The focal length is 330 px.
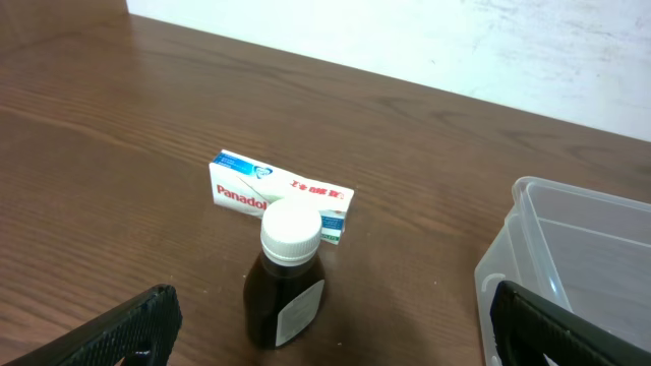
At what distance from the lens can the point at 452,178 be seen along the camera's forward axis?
1.297 feet

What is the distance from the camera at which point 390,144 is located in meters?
0.431

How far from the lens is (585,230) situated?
256 mm

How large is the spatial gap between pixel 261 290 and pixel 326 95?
380 millimetres

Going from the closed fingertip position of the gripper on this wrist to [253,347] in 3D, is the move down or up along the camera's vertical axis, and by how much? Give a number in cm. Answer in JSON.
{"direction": "down", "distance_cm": 7.8}

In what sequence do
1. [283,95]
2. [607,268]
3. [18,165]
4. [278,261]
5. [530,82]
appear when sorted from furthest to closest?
[530,82] → [283,95] → [18,165] → [607,268] → [278,261]

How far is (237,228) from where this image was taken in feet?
0.973

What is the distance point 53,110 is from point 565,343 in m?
0.506

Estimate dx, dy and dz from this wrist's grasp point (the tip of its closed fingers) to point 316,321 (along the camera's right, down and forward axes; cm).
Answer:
(-0.8, 6.8, 14.8)

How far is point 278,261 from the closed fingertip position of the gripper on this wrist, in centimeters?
7.1

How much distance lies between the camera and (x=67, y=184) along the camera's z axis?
1.004 feet

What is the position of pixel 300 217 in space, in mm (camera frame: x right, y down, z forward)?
(-14, 17, 166)

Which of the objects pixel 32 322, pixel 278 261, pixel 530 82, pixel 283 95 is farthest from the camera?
pixel 530 82

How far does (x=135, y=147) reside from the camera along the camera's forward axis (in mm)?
356

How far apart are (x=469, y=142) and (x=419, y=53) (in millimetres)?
188

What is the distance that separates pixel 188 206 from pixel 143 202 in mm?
40

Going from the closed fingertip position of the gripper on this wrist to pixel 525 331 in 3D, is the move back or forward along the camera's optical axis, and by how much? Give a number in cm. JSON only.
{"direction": "back", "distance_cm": 2.2}

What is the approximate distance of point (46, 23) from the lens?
20.08 inches

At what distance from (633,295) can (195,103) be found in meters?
0.509

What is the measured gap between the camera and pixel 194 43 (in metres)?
0.580

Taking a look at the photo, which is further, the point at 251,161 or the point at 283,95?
the point at 283,95

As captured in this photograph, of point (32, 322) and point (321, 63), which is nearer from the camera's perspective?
point (32, 322)

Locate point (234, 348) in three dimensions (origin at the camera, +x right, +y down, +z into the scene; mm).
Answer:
(-64, 111, 222)

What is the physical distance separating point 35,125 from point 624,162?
77.5 centimetres

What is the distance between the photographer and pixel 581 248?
0.879 ft

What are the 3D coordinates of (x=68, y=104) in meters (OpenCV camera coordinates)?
(-0.317, -0.097, 0.398)
